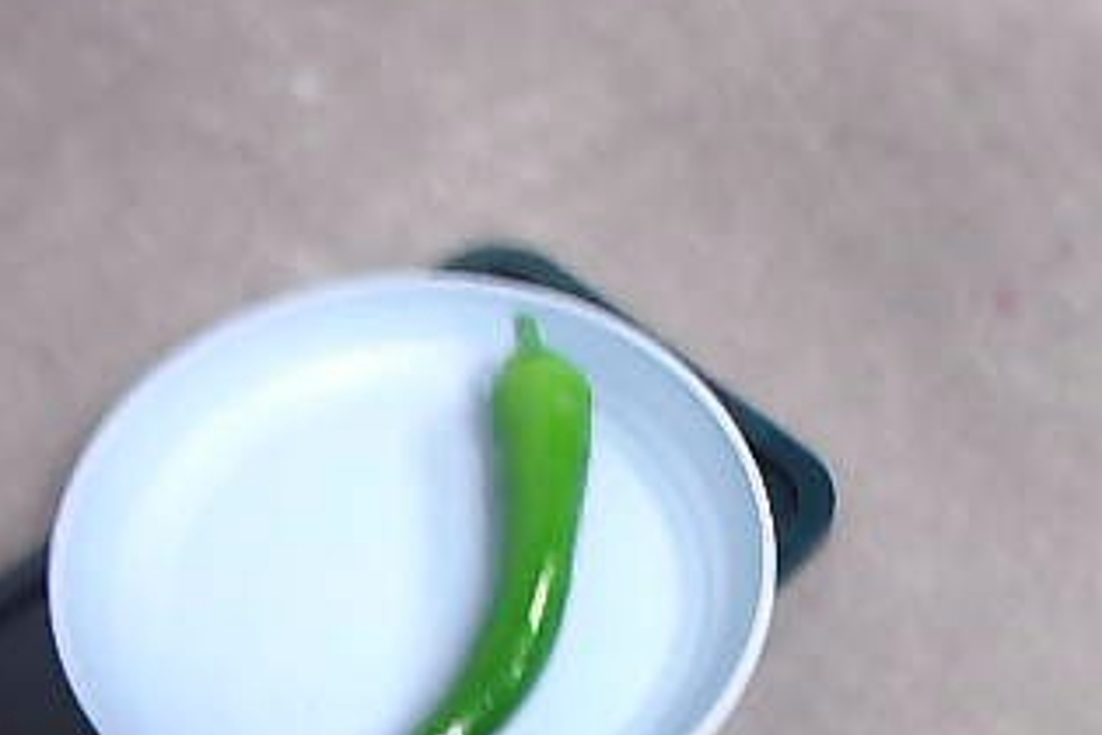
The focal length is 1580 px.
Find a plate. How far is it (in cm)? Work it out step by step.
Position in the image: (278, 526)
Opposite edges: (50, 575), (771, 575)
Apparent span = 771 - 50 = 721 px
True span ≈ 20.0 cm
Distance = focal length × true span / apparent span = 1580 × 20.0 / 721 = 43.8 cm
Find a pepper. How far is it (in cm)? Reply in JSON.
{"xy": [544, 400], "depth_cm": 49.4}
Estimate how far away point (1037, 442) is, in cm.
53.7
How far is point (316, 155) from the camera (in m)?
0.57
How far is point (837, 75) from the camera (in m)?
0.63
